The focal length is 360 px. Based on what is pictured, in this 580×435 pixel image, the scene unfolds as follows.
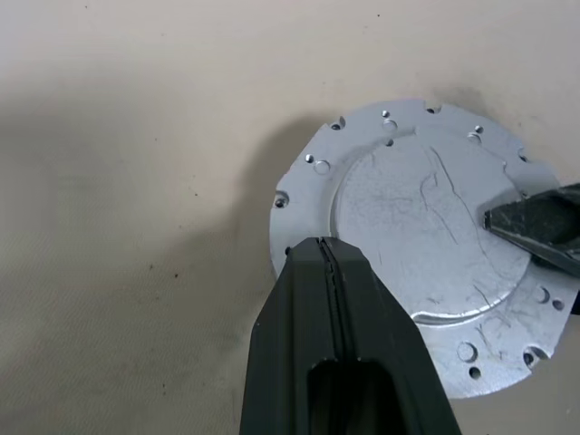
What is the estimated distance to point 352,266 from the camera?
7.4 cm

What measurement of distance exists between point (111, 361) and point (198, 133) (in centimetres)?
8.2

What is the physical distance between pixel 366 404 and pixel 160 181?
9.8 centimetres

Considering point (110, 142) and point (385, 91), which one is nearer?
point (110, 142)

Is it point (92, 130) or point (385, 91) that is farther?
point (385, 91)

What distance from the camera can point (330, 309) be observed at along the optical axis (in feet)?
0.213

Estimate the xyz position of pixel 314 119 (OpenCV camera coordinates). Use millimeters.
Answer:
(11, -43, 154)

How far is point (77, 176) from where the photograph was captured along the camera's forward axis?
0.382ft

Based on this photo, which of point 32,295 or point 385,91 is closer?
point 32,295

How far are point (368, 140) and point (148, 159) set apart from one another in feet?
0.251

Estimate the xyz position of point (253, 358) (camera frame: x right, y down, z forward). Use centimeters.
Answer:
(-0.6, 2.4, 6.1)

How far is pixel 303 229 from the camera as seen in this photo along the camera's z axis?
0.106 meters

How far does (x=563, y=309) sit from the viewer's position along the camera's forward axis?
0.337ft

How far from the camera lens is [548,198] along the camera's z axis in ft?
0.340

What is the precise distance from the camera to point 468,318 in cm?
9.9

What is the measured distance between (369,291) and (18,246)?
0.343 feet

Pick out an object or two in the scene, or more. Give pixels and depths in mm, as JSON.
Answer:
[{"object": "lid", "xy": [426, 236], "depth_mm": 105}]

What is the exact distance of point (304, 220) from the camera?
0.351ft
